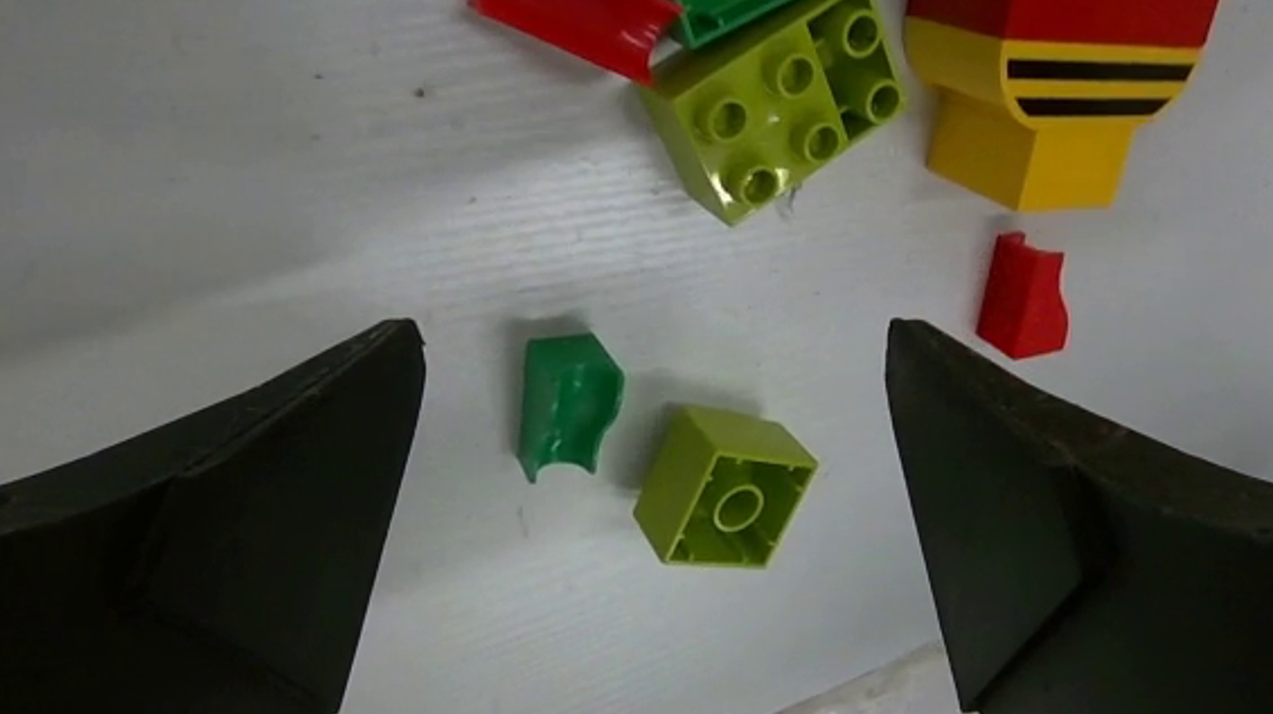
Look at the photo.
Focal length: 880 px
Q1. Looking at the lime brick at 728,478, how wide is it, in centimetres? Digits only.
A1. 3.6

Q2. Length of the green double brick at 758,109, in centimetres? Digits only.
A2. 5.0

Q3. Which of these two is further from the camera: the green double brick at 758,109, the lime brick at 728,478?
A3. lime brick

Q4. Jaw opening for the green double brick at 758,109, in centimetres? Digits only.
A4. 3.1

